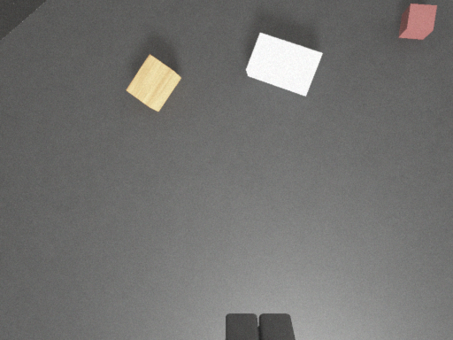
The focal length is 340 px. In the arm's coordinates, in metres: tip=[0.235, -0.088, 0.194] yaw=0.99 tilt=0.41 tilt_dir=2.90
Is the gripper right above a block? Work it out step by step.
Block: pixel (283, 64)
Going straight down, the gripper lands at: (270, 222)
Gap right in the picture ~ 0.011 m
Gap up in the picture ~ 0.163 m
Picture right, in the arm's axes = (cos(yaw), sin(yaw)) = (cos(0.99), sin(0.99)) = (0.549, 0.836)
Picture up, in the arm's axes = (-sin(yaw), cos(yaw)) = (-0.836, 0.549)
Move = gap right * picture right + gap up * picture up = 0.011 * (0.549, 0.836) + 0.163 * (-0.836, 0.549) = (-0.130, 0.099) m
Goal = tip + move = (0.235, -0.088) + (-0.130, 0.099) = (0.105, 0.011) m
Length of the move = sqrt((-0.130)**2 + 0.099**2) = 0.163 m
Lined up (within 0.02 m)? 0.163 >= 0.02, so no
